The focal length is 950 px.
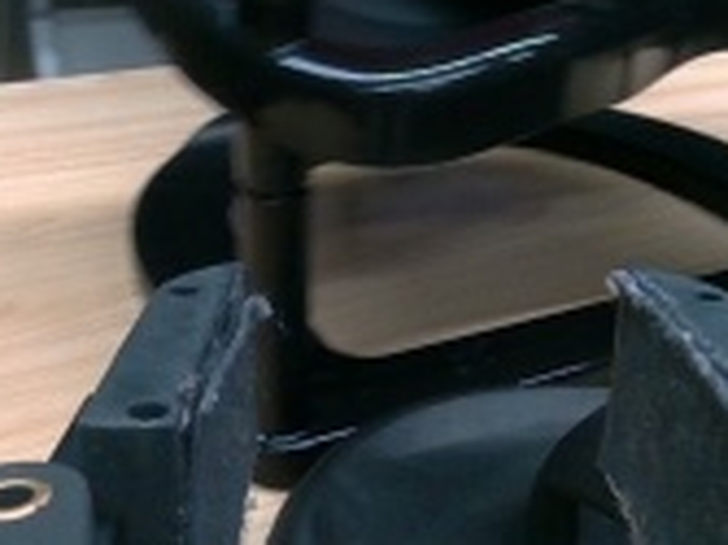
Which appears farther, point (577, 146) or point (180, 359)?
point (577, 146)

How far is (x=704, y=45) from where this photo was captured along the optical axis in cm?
23.7

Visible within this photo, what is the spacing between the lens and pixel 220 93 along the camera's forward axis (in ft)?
0.638

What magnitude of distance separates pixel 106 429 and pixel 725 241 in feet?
1.103

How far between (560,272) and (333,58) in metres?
0.176

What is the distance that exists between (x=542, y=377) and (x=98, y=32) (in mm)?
1628

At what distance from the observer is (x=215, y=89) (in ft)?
0.639

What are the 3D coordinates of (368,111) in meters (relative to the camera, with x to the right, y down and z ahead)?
(0.001, -0.032, 0.188)

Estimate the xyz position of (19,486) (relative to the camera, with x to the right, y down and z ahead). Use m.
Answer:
(-0.026, 0.016, 0.070)

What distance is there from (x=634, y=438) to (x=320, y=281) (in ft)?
0.771

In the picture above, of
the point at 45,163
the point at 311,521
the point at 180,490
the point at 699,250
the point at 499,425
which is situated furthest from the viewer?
the point at 45,163

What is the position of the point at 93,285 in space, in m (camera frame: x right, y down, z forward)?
(-0.093, 0.005, 0.323)

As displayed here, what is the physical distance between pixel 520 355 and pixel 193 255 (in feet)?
0.376

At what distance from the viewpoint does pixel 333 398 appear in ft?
0.815

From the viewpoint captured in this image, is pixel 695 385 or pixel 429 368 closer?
pixel 695 385

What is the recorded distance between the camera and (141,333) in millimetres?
89

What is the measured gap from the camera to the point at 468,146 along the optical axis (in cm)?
19.5

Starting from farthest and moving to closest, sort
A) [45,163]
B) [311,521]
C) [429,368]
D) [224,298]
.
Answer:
[45,163] → [429,368] → [311,521] → [224,298]

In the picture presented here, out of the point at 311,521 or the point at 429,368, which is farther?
the point at 429,368

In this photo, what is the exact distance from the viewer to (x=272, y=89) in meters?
0.188

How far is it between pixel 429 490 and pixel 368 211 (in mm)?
196

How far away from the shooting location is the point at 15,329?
29.6cm

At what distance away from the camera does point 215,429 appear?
83 millimetres
